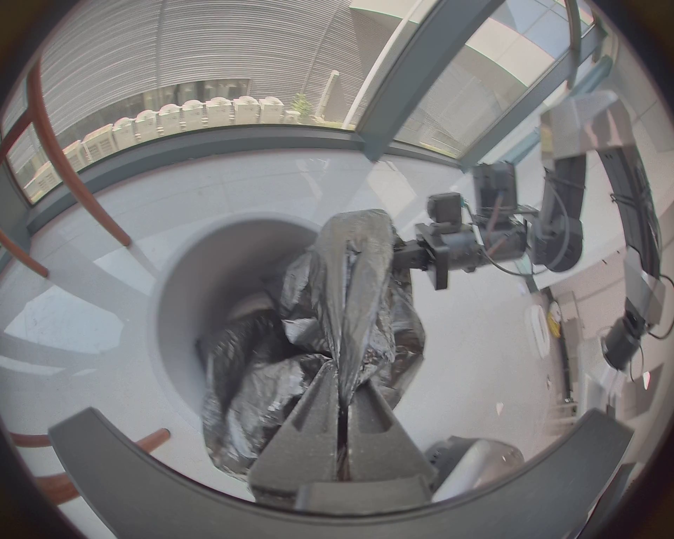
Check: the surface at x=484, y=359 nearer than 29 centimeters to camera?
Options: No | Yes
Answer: No
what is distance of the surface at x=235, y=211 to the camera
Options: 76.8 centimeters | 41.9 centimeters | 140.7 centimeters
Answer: 41.9 centimeters
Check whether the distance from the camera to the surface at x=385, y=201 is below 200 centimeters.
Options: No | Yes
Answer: Yes
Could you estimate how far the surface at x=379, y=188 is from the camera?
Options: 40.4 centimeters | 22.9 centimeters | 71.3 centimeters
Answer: 71.3 centimeters
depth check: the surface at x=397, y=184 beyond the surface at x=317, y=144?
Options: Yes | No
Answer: Yes
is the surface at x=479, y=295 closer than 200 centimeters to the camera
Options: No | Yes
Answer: Yes
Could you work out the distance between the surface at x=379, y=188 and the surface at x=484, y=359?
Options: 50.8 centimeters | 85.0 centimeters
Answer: 85.0 centimeters
